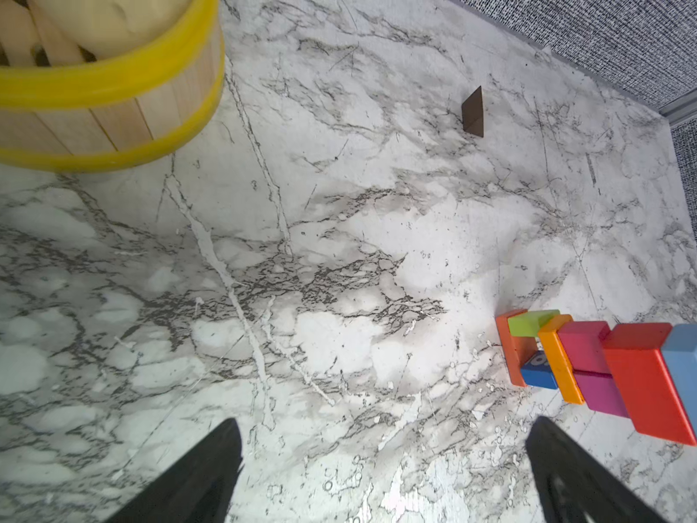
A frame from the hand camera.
the spot at pixel (212, 219) distance from viewpoint: 197 mm
dist the spot at pixel (221, 225) to the spot at pixel (581, 137): 452 mm
which nearer the spot at pixel (378, 500) vs the spot at pixel (566, 74): The spot at pixel (378, 500)
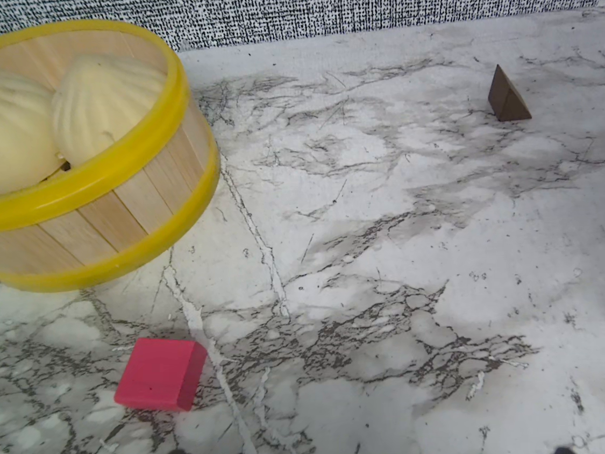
the spot at pixel (547, 453) distance from viewpoint: 138 mm
dist the spot at pixel (539, 294) to the spot at pixel (303, 1): 352 mm
which nearer the spot at pixel (143, 323) vs the spot at pixel (582, 121): The spot at pixel (143, 323)
